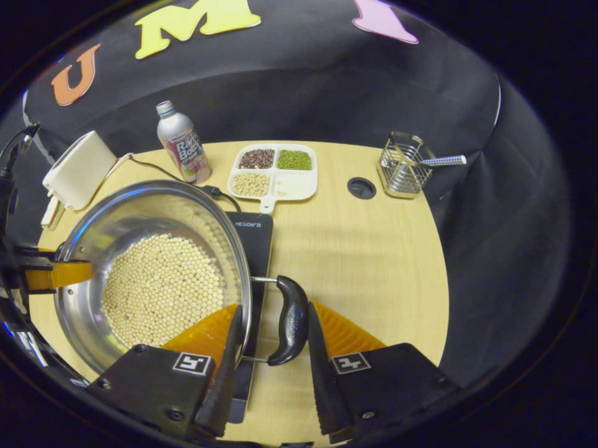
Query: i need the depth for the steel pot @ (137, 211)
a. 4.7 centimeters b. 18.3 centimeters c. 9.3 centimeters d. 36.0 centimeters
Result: b
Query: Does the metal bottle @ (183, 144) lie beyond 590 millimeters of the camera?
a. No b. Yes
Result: a
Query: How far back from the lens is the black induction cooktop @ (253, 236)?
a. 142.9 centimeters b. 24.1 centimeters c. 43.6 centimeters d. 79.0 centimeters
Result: b
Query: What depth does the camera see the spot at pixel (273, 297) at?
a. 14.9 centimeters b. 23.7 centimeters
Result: b
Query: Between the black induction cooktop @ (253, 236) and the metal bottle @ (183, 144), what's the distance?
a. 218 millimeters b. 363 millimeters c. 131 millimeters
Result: a
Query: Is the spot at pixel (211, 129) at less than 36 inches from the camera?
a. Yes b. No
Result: a
